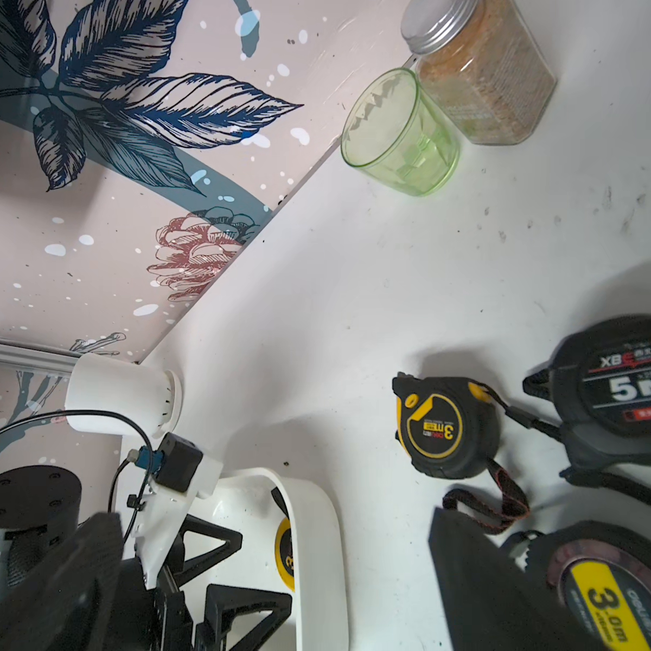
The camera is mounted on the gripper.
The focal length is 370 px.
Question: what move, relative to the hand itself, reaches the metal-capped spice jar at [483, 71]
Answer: 12.7 centimetres right, 11.6 centimetres up and 20.3 centimetres forward

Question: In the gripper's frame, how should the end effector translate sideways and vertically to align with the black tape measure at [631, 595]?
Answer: 15.3 centimetres right and 8.0 centimetres down

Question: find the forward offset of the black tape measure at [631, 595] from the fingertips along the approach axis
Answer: 3.0 centimetres

